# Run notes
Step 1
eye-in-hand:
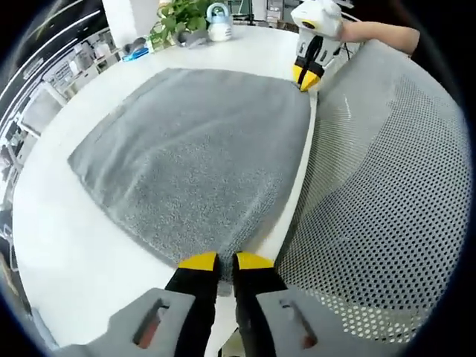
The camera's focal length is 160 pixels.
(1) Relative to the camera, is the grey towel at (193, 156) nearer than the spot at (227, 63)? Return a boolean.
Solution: True
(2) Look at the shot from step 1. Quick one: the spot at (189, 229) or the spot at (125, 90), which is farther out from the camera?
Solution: The spot at (125, 90)
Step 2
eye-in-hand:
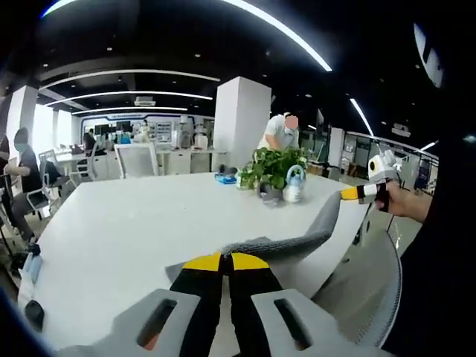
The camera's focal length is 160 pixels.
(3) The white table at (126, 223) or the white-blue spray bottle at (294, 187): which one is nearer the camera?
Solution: The white table
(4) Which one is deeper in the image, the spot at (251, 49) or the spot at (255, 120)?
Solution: The spot at (255, 120)
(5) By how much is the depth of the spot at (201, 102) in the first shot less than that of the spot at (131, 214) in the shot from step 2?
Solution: 13.0 in
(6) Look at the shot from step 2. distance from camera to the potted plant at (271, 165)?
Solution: 33.5 in
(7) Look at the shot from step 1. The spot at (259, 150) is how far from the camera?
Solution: 6.8 in
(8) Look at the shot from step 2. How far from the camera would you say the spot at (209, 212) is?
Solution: 26.3 in
